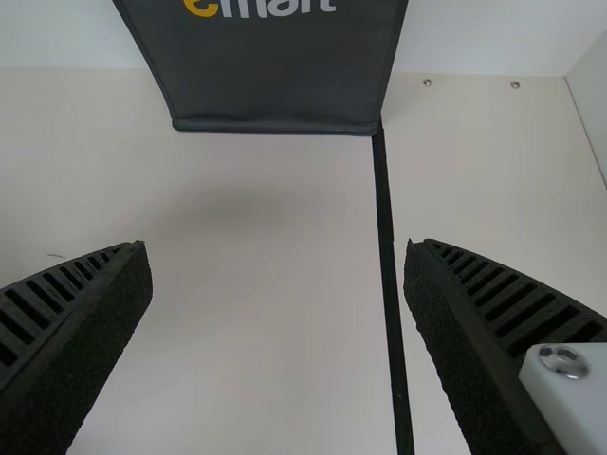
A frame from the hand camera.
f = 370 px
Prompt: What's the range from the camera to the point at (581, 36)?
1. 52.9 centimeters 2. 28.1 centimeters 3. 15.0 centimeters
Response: 1

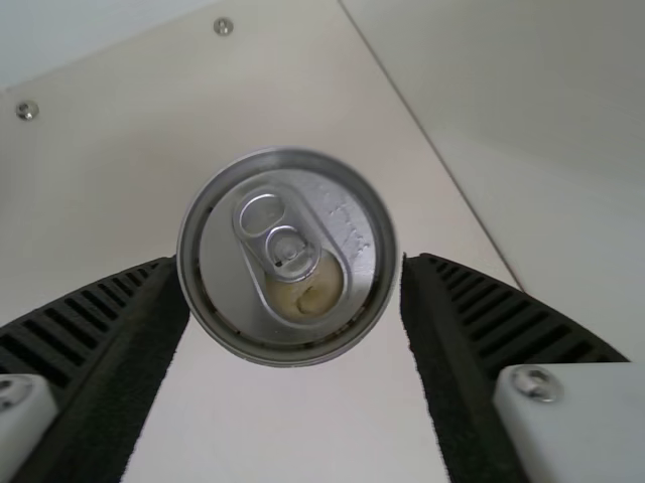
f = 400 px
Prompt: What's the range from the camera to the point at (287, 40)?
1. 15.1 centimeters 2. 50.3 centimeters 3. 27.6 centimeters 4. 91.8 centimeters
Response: 3

